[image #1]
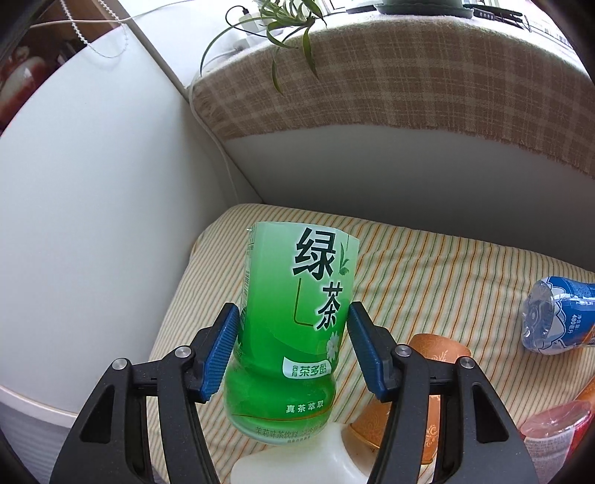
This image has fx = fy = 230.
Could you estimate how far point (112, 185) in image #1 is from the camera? approximately 0.249 m
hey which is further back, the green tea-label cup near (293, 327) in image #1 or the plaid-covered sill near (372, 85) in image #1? the plaid-covered sill
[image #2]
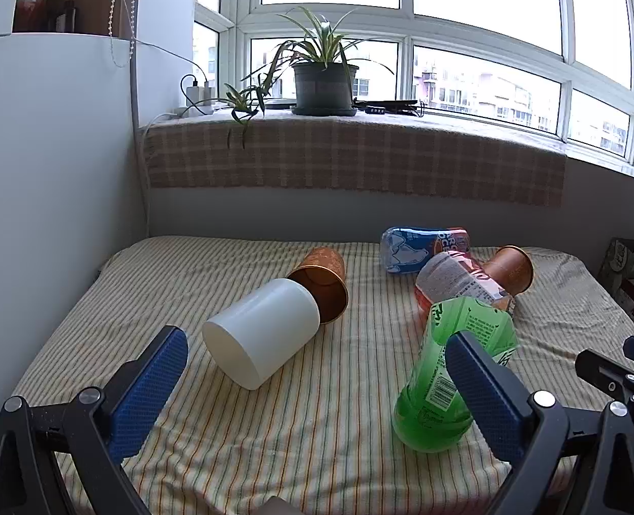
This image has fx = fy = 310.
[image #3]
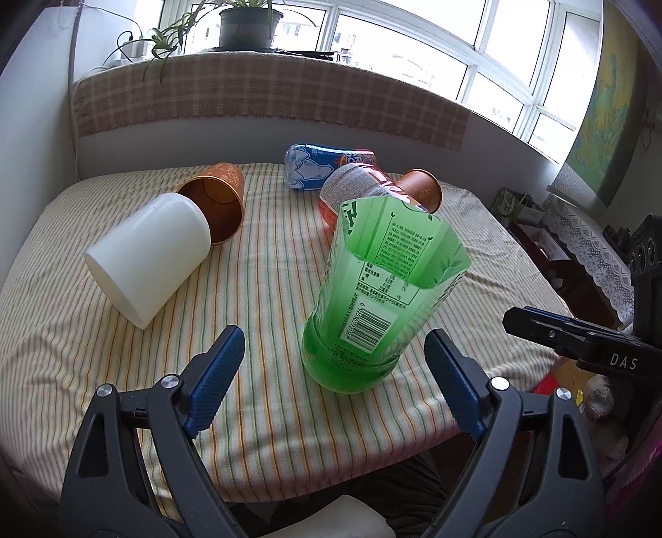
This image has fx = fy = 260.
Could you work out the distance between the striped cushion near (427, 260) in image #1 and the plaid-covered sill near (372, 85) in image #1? approximately 0.190 m
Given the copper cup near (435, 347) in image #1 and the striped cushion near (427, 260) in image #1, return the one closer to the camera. the copper cup
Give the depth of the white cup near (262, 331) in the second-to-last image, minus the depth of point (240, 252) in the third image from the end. -0.048 m
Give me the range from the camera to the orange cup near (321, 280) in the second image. approximately 0.337 m
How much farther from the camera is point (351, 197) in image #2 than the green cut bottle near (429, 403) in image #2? approximately 0.396 m
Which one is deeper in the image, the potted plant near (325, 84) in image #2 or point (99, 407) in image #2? the potted plant near (325, 84) in image #2
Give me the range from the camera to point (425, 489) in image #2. approximately 0.172 m
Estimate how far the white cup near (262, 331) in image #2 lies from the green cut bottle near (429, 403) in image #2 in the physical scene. approximately 0.139 m
